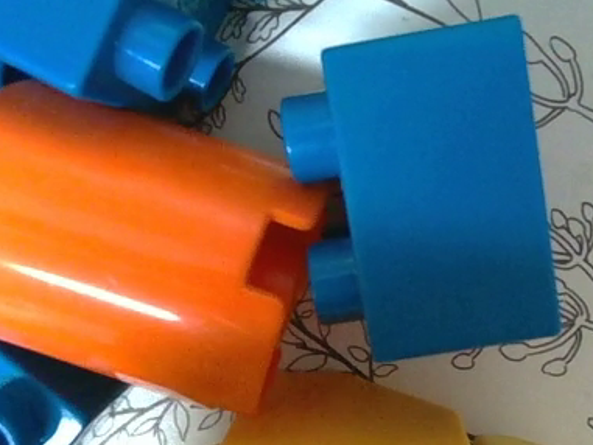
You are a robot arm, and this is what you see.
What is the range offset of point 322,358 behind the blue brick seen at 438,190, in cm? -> 3.6
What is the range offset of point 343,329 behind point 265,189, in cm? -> 2.6
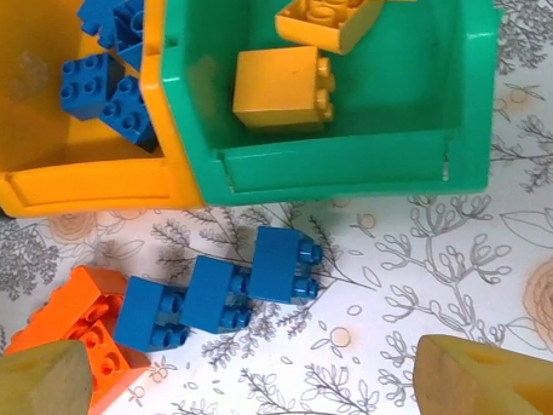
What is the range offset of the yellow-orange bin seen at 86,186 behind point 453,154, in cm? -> 5.1
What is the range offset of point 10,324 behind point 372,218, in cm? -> 4.9
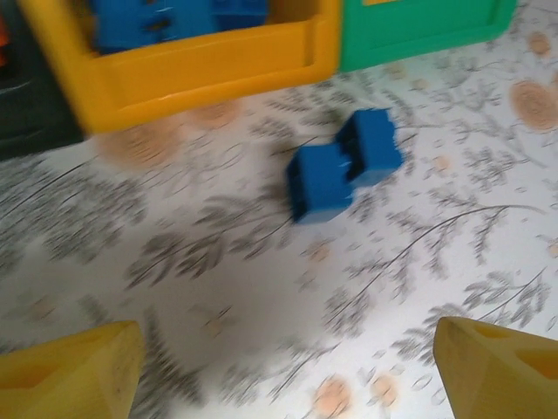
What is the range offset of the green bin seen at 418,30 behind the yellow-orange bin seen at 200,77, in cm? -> 3.3
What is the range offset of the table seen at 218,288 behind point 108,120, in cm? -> 2.4
